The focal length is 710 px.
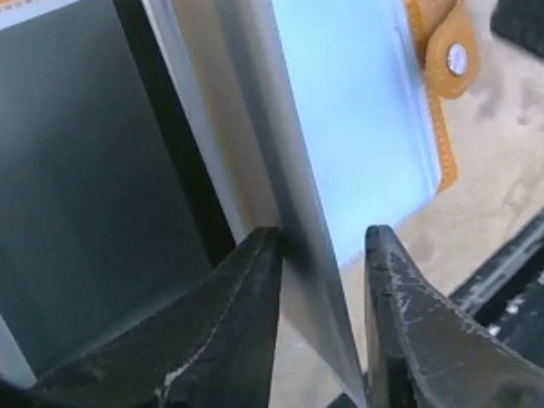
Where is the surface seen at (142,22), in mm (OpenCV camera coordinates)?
(-29, -41, 161)

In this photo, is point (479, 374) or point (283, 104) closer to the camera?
point (479, 374)

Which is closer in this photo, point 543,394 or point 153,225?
point 543,394

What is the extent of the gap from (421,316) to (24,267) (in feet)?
0.308

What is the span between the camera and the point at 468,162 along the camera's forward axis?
247 mm

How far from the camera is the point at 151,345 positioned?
0.288ft

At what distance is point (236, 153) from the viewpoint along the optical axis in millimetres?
162

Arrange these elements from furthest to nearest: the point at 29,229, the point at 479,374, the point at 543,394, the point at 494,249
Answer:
the point at 494,249
the point at 29,229
the point at 479,374
the point at 543,394

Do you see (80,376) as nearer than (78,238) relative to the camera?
Yes

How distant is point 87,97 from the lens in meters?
0.157

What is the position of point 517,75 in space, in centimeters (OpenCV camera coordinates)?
(9.4, -4.9, 25.9)

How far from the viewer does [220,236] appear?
0.607ft

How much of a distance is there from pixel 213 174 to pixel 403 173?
0.052 meters

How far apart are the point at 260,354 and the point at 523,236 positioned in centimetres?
18.7

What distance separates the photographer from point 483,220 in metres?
0.258

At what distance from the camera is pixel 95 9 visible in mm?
155

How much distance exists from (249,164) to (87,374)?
8.5cm

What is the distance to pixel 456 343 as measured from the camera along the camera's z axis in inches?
3.30

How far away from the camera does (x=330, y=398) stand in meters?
0.221

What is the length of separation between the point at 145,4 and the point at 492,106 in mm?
142

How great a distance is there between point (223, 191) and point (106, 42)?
1.82 inches

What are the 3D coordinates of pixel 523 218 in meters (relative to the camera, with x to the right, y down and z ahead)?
(0.100, 0.006, 0.275)

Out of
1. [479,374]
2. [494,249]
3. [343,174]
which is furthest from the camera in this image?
[494,249]
